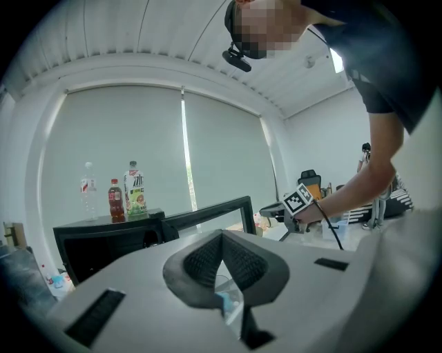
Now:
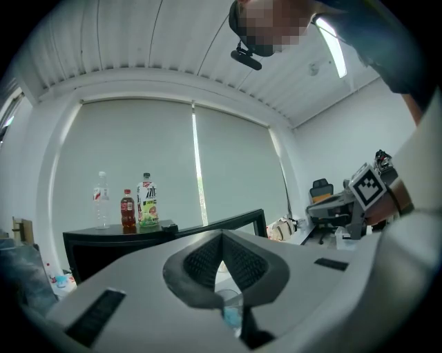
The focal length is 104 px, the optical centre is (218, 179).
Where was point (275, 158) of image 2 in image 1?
[264, 147]
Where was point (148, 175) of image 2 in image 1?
[134, 163]
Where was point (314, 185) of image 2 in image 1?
[302, 176]
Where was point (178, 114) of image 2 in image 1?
[167, 101]
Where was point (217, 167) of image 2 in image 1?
[206, 155]
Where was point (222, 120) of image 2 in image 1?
[213, 107]
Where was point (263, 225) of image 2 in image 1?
[250, 212]
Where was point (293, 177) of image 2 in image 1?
[282, 167]
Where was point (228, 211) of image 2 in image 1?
[217, 199]
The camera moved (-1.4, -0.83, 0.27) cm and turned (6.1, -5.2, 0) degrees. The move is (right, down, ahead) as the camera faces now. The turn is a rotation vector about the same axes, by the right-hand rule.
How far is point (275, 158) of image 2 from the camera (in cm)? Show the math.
In image 1: (264, 147)
Lens distortion: too large to triangulate
Depth by eye: about 195.5 cm
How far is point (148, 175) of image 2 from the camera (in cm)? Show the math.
In image 1: (134, 163)
Lens distortion: too large to triangulate
Depth by eye: about 42.8 cm
